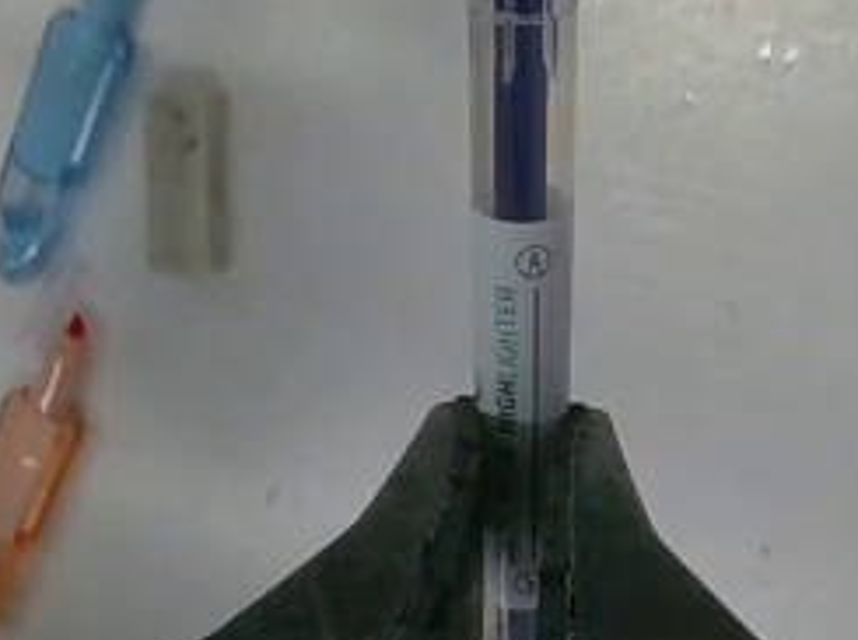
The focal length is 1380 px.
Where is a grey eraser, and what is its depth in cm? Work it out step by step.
Pixel: (183, 124)
Endpoints: (183, 71), (189, 274)
Apparent size = √((189 - 183)² + (274 - 71)²) = 203 px
Physical size ≈ 5.8 cm
Depth = focal length × physical size / apparent size = 1380 × 5.8 / 203 = 39.4 cm
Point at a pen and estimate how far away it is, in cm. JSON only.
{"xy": [520, 12], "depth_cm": 12.3}
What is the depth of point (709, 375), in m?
0.349
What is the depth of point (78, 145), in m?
0.399
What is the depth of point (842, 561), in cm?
34.2
